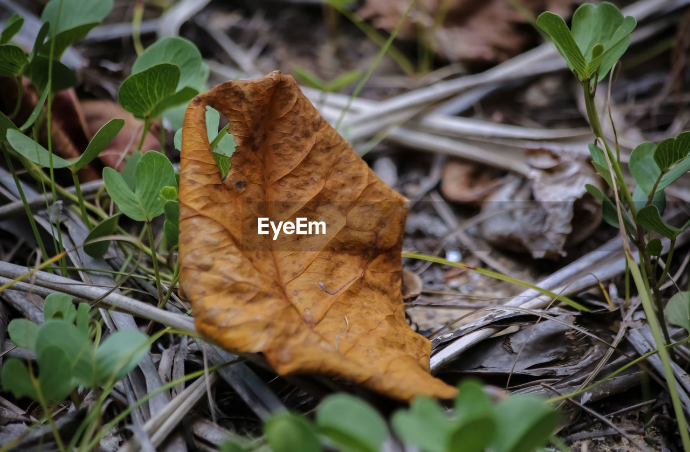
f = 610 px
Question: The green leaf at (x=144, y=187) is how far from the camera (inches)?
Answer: 10.1

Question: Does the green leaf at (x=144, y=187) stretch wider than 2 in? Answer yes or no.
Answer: No.

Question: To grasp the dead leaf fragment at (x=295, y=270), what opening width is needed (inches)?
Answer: 3.7

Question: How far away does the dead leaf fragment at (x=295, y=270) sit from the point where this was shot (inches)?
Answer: 9.9

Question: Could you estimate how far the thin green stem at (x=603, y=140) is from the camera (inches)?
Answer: 10.3

